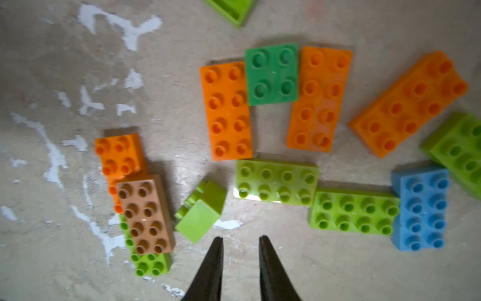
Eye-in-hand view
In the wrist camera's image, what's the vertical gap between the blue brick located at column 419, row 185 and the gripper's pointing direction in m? Shift 0.010m up to line up.
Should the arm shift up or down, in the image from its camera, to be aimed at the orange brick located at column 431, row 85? Move up in the image.
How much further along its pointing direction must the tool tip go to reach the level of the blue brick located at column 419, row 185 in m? The blue brick located at column 419, row 185 is 0.039m ahead.
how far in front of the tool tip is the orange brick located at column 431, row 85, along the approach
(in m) Something like 0.052m.
